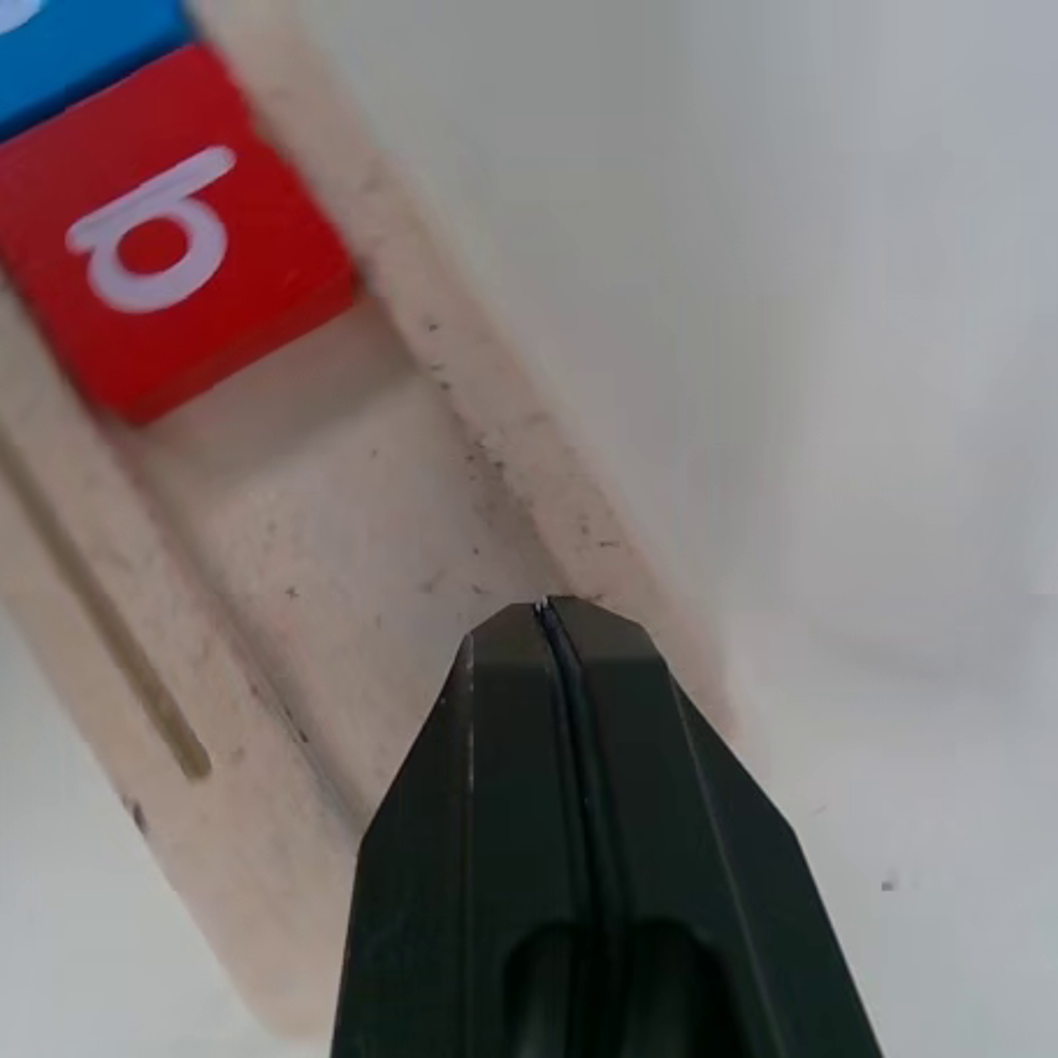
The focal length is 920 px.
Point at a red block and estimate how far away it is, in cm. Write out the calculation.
Location: (168, 254)
Opposite edges: (86, 103), (237, 367)
Size in the image = √((237 - 86)² + (367 - 103)²) = 304 px
Actual size ≈ 3.5 cm
Depth = focal length · actual size / size in the image = 920 · 3.5 / 304 = 10.6 cm
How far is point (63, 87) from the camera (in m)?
0.107
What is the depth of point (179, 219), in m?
0.106
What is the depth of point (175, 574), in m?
0.107
